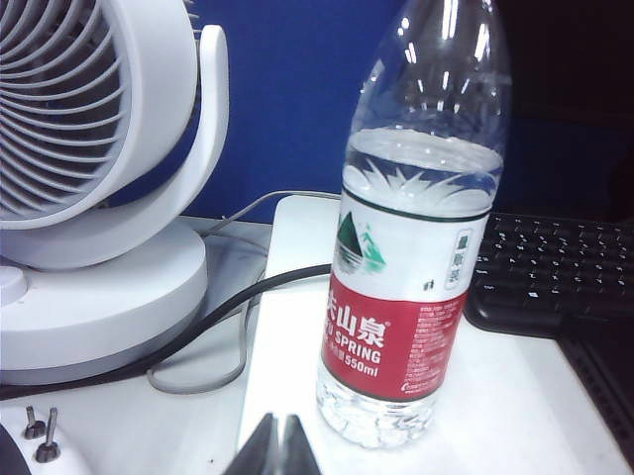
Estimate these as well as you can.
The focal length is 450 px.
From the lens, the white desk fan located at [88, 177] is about 265 mm away.
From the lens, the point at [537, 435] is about 241 mm away.
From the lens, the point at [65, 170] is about 266 mm away.
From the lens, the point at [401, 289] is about 177 mm away.
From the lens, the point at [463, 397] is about 259 mm away.
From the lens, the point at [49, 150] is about 263 mm away.
